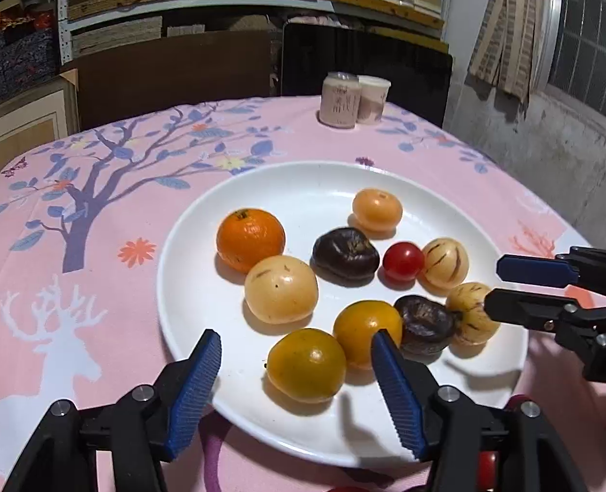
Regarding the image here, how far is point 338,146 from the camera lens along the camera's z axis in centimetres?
41.7

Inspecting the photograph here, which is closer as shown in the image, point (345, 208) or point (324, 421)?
point (324, 421)

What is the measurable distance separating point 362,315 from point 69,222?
289 millimetres

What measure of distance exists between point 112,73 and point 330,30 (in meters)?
0.92

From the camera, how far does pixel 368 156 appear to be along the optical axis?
0.40 metres

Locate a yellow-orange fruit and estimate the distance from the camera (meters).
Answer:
(306, 365), 0.123 meters

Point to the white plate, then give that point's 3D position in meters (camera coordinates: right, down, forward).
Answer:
(198, 291), at (-0.066, 0.029, 0.179)

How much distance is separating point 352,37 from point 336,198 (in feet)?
3.98

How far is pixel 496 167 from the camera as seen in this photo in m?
0.43

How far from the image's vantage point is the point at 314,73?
1.14 meters

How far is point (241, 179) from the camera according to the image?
0.25 metres

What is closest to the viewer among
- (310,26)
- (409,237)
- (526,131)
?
(409,237)

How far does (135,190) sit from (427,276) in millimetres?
296

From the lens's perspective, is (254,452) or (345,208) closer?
(254,452)

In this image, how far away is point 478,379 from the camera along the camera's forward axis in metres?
0.15

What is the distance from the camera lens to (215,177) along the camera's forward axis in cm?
31.7

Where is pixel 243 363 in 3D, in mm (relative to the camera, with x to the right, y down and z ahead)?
(-33, 65, 154)

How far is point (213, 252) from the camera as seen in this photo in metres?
0.21

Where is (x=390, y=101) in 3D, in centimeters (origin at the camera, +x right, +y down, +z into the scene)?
(45.0, -74.4, 136.2)
